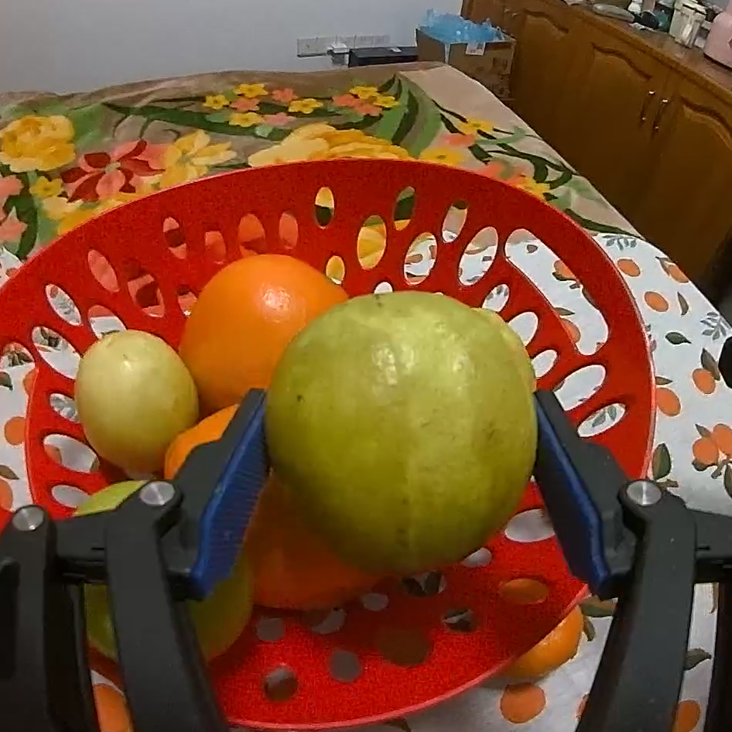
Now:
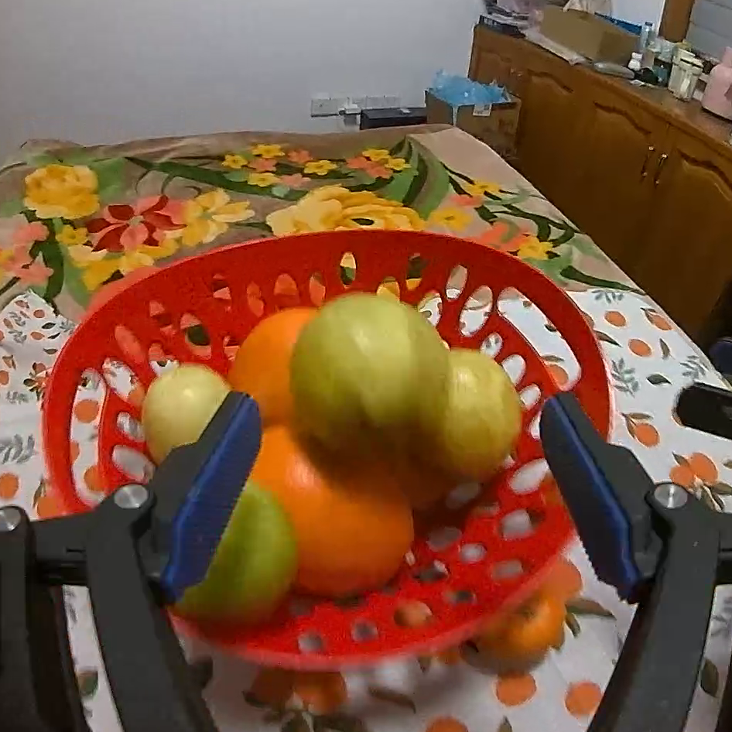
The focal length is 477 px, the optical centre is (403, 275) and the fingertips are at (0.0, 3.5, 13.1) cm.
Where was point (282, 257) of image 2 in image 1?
[246, 194]
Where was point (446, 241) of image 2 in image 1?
[444, 172]
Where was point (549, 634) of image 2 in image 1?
[566, 645]
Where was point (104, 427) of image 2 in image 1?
[33, 407]
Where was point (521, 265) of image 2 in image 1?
[533, 202]
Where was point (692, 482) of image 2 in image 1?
[716, 458]
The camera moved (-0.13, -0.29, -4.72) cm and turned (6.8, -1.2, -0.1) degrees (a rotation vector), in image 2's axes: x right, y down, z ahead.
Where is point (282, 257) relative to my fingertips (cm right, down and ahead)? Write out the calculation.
Match in image 1: (246, 194)
Lens distortion: too large to triangulate
Depth by eye: about 28.1 cm
Right of the camera: about -7.3 cm
Down from the camera: about -1.1 cm
From the fingertips = (right, down, depth) - fingertips = (-7.3, -1.1, 28.1) - (0.0, 3.5, 13.1) = (-7.3, -4.6, 15.0) cm
Between the fingers? no
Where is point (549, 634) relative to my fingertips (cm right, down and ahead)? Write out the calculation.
Match in image 1: (566, 645)
Lens distortion: too large to triangulate
Depth by eye: about 16.0 cm
Right of the camera: about 6.5 cm
Down from the camera: about 15.9 cm
From the fingertips = (right, down, depth) - fingertips = (6.5, 15.9, 16.0) - (0.0, 3.5, 13.1) = (6.5, 12.4, 2.9) cm
Between the fingers? no
